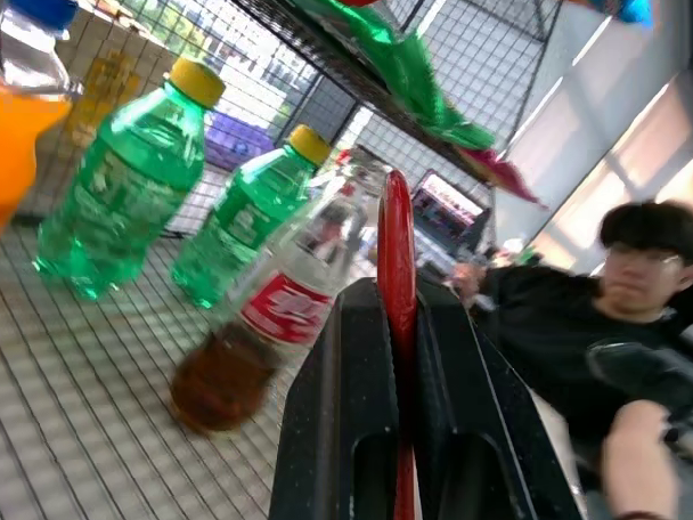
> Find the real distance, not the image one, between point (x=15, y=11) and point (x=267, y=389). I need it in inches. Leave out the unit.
8.5
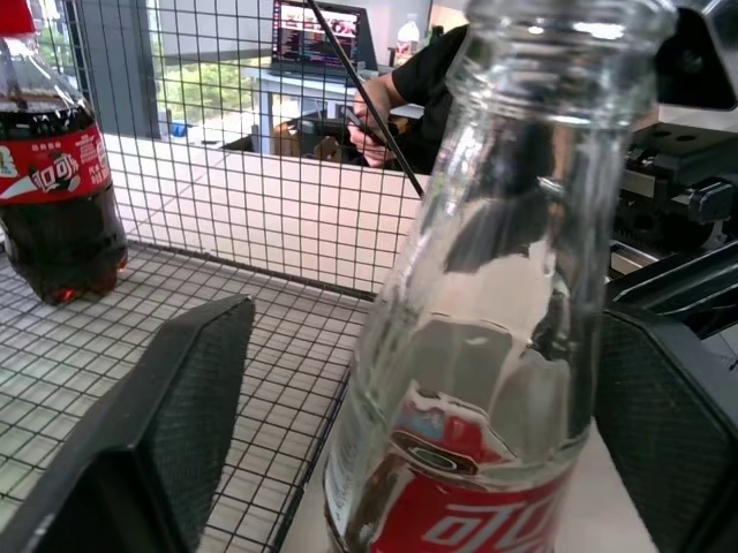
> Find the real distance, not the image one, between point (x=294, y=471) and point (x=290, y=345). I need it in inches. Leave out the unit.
3.2
